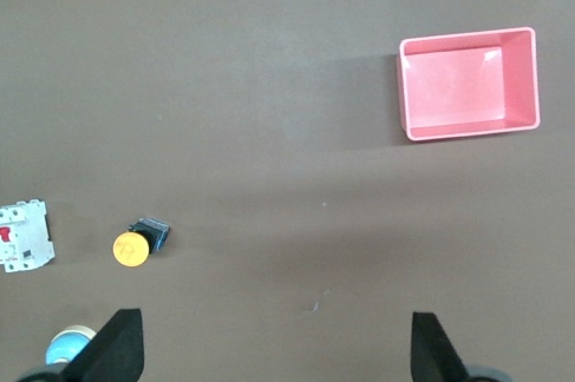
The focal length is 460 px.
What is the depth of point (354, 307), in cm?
58.8
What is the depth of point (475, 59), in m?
0.554
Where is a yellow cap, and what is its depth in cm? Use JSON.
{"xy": [132, 247], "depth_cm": 51.0}
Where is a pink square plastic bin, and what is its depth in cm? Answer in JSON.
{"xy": [465, 84], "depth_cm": 55.7}
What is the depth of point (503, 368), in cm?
59.5
